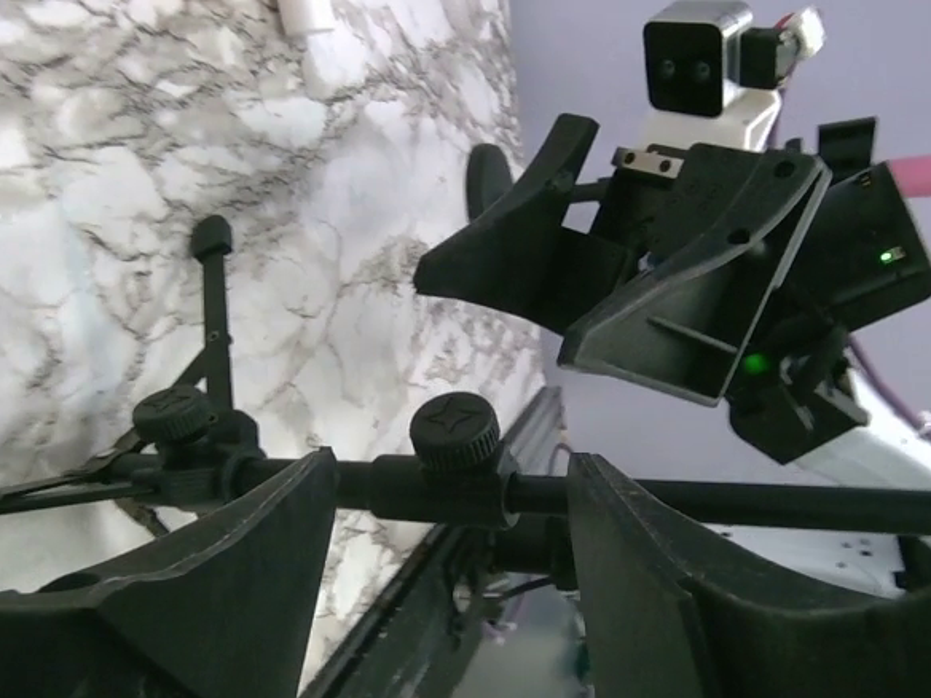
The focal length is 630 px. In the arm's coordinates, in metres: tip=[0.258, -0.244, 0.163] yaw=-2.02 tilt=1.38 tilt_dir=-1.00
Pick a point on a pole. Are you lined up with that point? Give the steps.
Pole: at (732, 504)
Where the gripper would land if it went straight down: (201, 468)
Error right in the image ≈ 0.015 m
Error up in the image ≈ -0.008 m
Image right, in the arm's axes = (cos(yaw), sin(yaw)) = (cos(-2.02), sin(-2.02)) = (-0.434, -0.901)
Image up, in the arm's axes = (-sin(yaw), cos(yaw)) = (0.901, -0.434)
Move = error right · image right + error up · image up = 0.015 · (-0.434, -0.901) + (-0.008) · (0.901, -0.434) = (-0.014, -0.010) m
Goal = tip + move = (0.258, -0.244) + (-0.014, -0.010) = (0.244, -0.254) m
Length of the move = √((-0.014)² + (-0.010)²) = 0.017 m
Lined up (within 0.02 m)? 0.017 < 0.02, so yes
